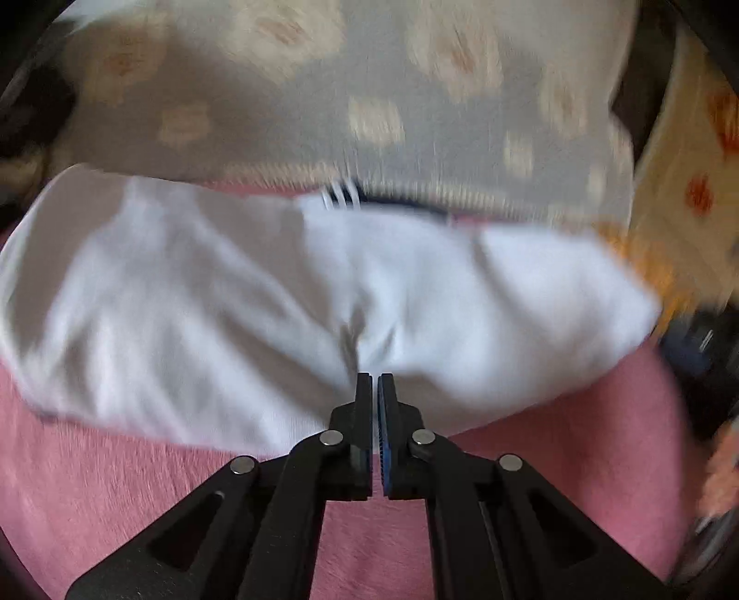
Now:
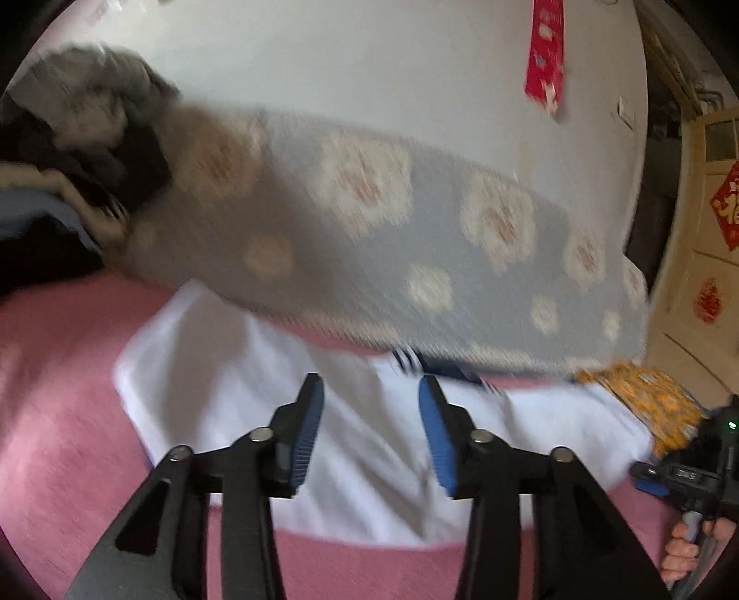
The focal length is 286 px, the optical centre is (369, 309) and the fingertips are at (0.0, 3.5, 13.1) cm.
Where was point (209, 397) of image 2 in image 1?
[62, 278]
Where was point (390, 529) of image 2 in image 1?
[288, 425]
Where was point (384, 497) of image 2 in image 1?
[275, 373]
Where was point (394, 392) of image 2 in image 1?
[320, 229]
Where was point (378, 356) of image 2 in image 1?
[308, 194]
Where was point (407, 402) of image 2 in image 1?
[337, 238]
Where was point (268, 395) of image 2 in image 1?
[126, 254]
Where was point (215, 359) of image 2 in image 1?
[78, 234]
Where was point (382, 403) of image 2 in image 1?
[301, 244]
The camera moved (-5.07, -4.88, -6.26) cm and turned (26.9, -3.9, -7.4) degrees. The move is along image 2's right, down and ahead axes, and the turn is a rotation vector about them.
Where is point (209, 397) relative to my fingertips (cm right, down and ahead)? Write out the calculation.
In image 1: (62, 278)
Lens distortion: too large to triangulate
Depth ≈ 15.9 cm
Right of the camera ≈ -10.4 cm
Down from the camera ≈ 5.7 cm
Offset = (right, down, depth) − fingertips = (-10.4, 5.7, 15.9) − (0.0, 3.5, 13.1) = (-10.4, 2.2, 2.8) cm
Between the fingers? no
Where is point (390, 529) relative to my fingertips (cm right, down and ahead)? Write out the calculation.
In image 1: (288, 425)
Lens distortion: too large to triangulate
Depth ≈ 14.5 cm
Right of the camera ≈ 1.4 cm
Down from the camera ≈ 14.3 cm
Offset = (right, down, depth) − fingertips = (1.4, 14.3, 14.5) − (0.0, 3.5, 13.1) = (1.4, 10.8, 1.4) cm
Between the fingers? no
